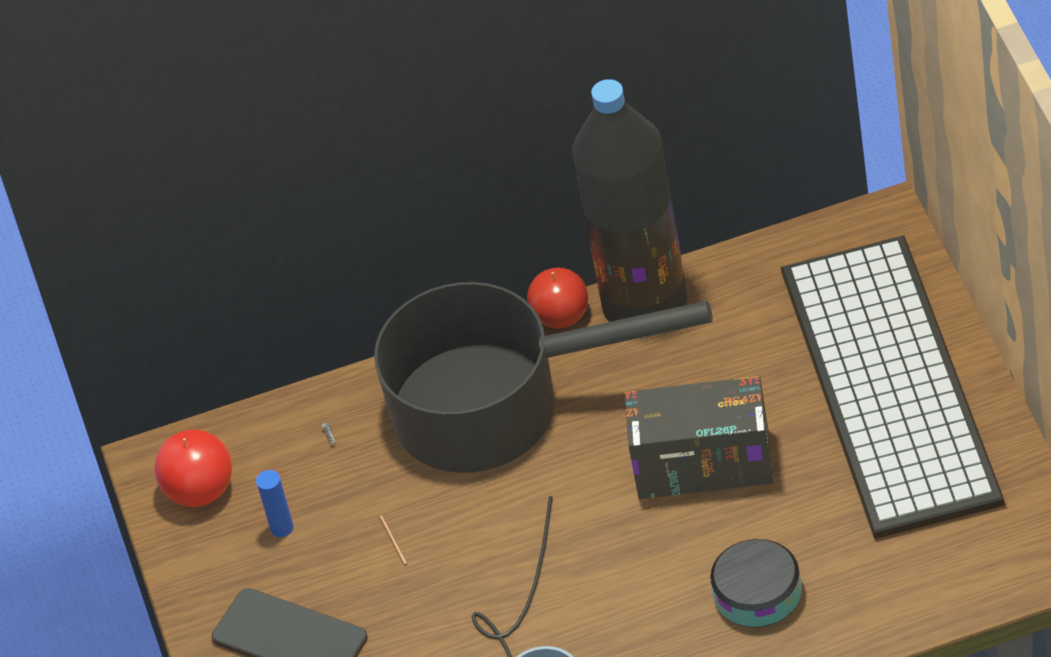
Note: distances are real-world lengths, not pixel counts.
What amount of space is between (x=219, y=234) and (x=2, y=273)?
100.7 centimetres

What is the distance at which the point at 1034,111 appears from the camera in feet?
12.720

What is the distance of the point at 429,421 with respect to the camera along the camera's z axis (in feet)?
14.122

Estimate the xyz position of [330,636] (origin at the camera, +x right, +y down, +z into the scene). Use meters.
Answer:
(-0.188, 0.297, 4.239)

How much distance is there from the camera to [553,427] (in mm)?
4382

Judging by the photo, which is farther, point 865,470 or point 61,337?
point 61,337

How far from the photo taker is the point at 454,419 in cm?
429.3

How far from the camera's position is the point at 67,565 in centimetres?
524.4

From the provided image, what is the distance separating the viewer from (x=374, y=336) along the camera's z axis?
4.805 m

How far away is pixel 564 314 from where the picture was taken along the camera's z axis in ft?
14.530

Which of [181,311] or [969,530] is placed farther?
[181,311]

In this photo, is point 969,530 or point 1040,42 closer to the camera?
point 969,530

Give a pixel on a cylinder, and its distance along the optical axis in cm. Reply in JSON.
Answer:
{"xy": [274, 503], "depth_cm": 429.8}

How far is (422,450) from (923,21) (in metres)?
0.651

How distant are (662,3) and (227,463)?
26.77 inches

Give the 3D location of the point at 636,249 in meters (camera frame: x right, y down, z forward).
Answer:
(0.110, -0.078, 4.348)

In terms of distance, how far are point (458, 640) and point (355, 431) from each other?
0.291 metres

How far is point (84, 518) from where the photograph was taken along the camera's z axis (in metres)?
5.288
